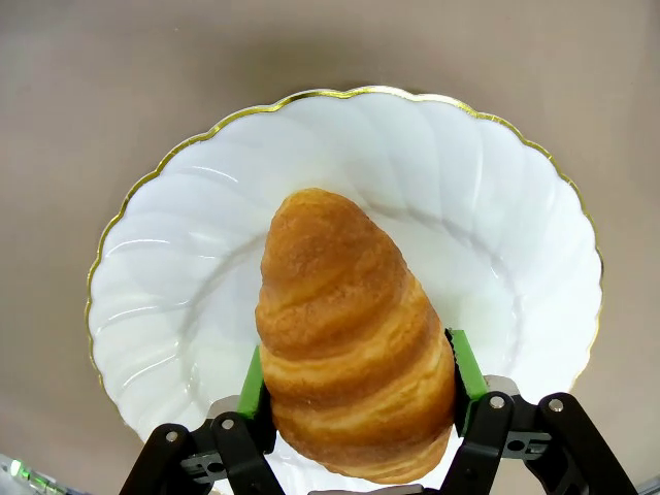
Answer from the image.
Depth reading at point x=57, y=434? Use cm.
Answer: 17.8 cm
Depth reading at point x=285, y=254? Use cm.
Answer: 9.8 cm
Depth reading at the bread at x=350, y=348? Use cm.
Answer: 10.0 cm
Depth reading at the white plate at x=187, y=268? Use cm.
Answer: 12.1 cm
